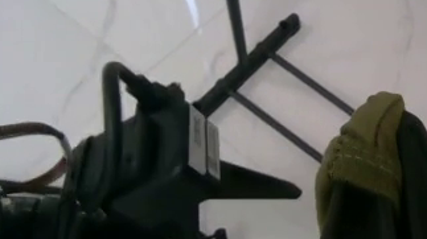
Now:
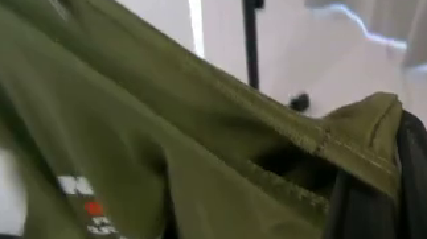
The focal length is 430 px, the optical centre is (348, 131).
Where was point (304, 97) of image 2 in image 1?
[294, 17]
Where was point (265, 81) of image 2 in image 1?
[246, 4]
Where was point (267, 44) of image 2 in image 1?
out of view
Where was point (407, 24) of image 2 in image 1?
out of view
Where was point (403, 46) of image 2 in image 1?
out of view
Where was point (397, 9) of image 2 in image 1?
out of view
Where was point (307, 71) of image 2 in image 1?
out of view
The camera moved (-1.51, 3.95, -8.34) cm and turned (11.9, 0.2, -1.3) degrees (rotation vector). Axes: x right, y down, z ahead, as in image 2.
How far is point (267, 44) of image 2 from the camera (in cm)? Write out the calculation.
Same point in image 1: out of view, so can't triangulate
Depth ≈ 138.8 cm
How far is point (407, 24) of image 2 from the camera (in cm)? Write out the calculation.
Same point in image 1: out of view, so can't triangulate
Depth ≈ 138.0 cm
